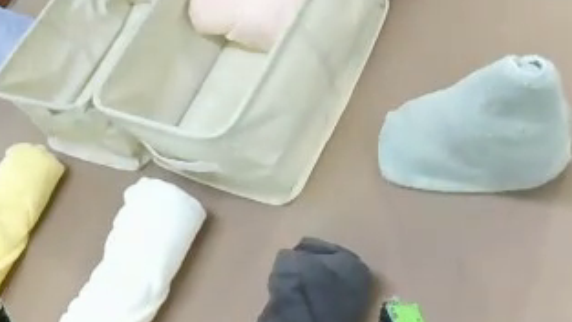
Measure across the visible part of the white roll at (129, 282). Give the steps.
Physical size: about 7.8 cm
Edges: (97, 267), (165, 299)
Size in pixels = sqrt((165 - 97)^2 + (299 - 267)^2) = 75 px
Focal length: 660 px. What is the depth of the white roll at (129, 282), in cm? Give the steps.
Distance = focal length * physical size / size in pixels = 660 * 7.8 / 75 = 68.6 cm
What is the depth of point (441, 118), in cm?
52.0
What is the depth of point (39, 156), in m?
0.87
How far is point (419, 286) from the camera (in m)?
0.56
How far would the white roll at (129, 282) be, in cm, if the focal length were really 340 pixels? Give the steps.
Distance = focal length * physical size / size in pixels = 340 * 7.8 / 75 = 35.4 cm
